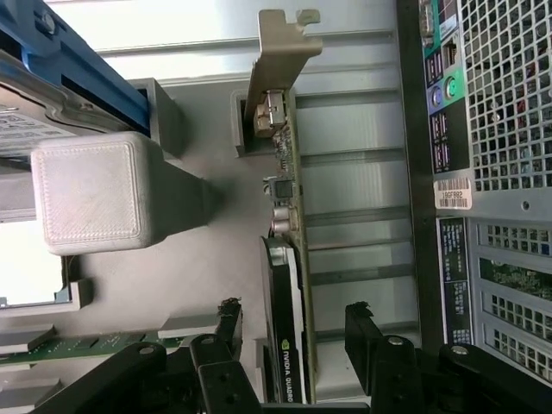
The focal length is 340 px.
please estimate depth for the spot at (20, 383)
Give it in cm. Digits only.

21.4

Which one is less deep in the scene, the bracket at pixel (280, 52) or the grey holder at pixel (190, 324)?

bracket

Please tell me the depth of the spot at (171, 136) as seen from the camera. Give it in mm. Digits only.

196

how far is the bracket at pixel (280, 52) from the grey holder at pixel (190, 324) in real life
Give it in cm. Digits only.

16.2

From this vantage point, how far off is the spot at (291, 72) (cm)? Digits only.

11.8

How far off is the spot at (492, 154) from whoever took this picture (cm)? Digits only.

15.6

